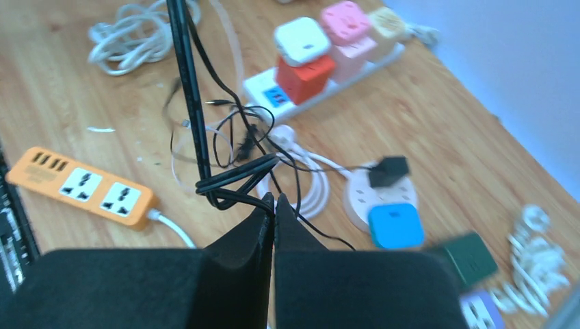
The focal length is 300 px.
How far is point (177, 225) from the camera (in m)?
0.362
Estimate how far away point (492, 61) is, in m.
0.521
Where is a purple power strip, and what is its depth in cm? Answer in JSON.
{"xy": [482, 315], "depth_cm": 35.6}
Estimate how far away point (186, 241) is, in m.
0.356
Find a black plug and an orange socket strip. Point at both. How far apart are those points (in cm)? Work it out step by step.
Black plug: at (391, 169), depth ≈ 36.5 cm
Orange socket strip: at (47, 173), depth ≈ 34.0 cm
Difference across the image ≈ 40.9 cm
Depth difference = 36.5 − 34.0 = 2.5 cm
Distance = √(difference across the image² + depth difference²) = √(40.9² + 2.5²) = 41.0 cm
